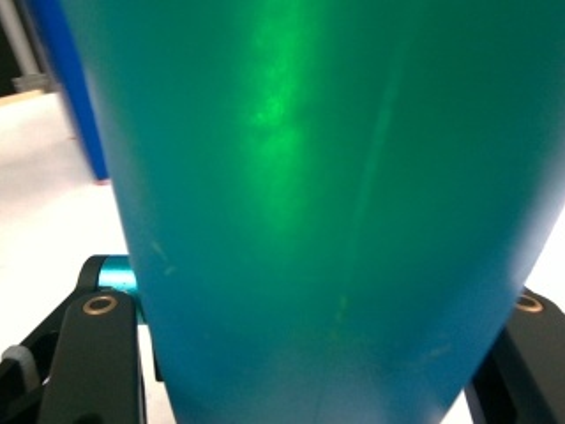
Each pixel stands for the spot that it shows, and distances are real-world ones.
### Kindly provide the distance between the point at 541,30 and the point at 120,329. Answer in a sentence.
A straight line from the point at 541,30 to the point at 120,329 would be 7.2 cm long.

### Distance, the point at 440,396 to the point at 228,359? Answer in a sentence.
The point at 440,396 and the point at 228,359 sit about 4.0 cm from each other.

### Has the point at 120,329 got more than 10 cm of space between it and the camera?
no

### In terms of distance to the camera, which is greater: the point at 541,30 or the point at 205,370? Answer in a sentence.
Between the point at 541,30 and the point at 205,370, the object deeper in the scene is the point at 205,370.

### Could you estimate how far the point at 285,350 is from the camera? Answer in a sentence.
The distance between the camera and the point at 285,350 comes out to 5.9 cm.

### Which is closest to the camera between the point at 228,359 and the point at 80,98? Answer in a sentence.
Of the two, the point at 228,359 and the point at 80,98, the one nearest the camera is the point at 228,359.

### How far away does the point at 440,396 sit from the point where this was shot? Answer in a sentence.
Relative to the camera, the point at 440,396 sits at a depth of 7.3 cm.

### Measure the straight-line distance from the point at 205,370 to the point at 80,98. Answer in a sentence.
A straight line from the point at 205,370 to the point at 80,98 would be 26.7 cm long.

